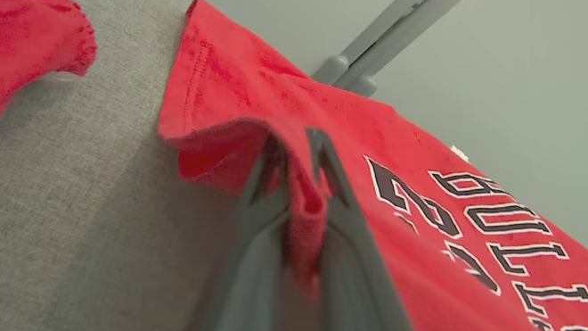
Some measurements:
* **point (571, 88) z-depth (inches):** 30.4
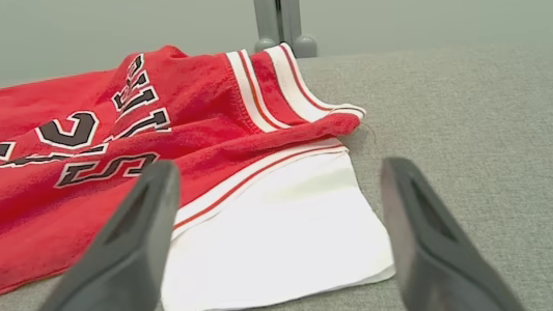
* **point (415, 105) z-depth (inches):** 17.0
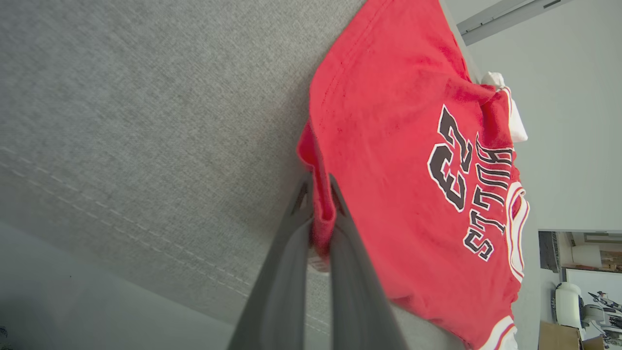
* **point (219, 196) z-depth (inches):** 4.9
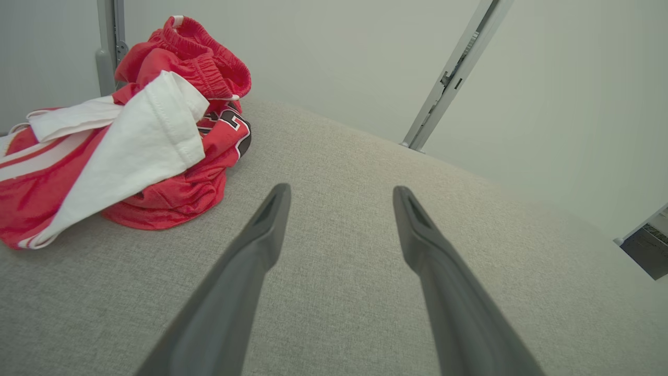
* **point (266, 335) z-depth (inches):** 7.1
